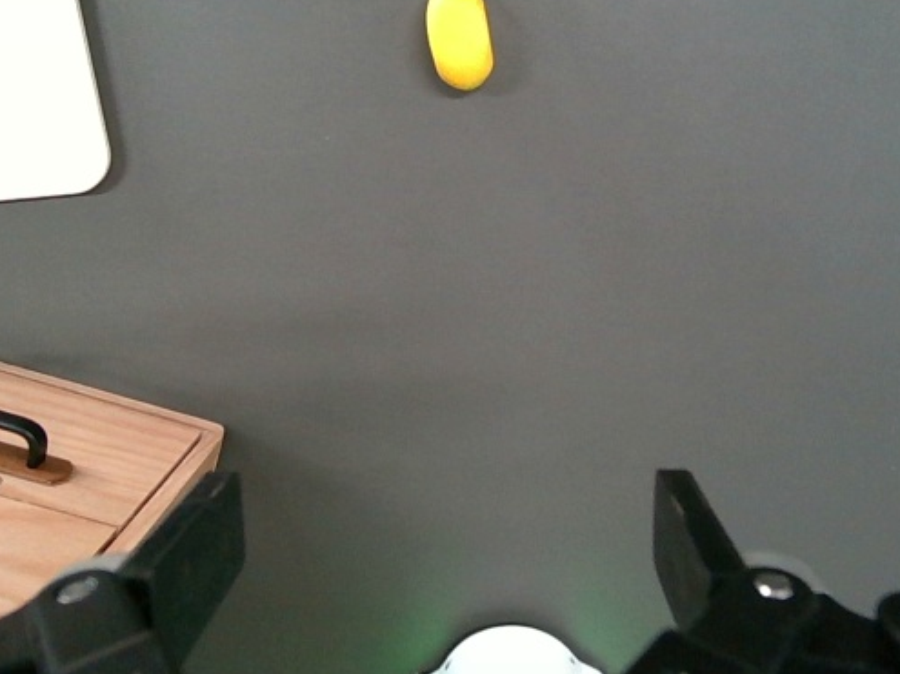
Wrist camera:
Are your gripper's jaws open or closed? The jaws are open, with a wide gap between them.
Robot, how far are your fingertips from the spot located at <460, 31>, in inches? Number only. 17.1
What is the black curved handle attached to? It is attached to the light wooden object at the left.
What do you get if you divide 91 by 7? Dividing 91 by 7 gives 13.
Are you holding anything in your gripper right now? No, the gripper's jaws are apart with nothing held between them.
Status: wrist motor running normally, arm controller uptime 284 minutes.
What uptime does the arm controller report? 284 minutes
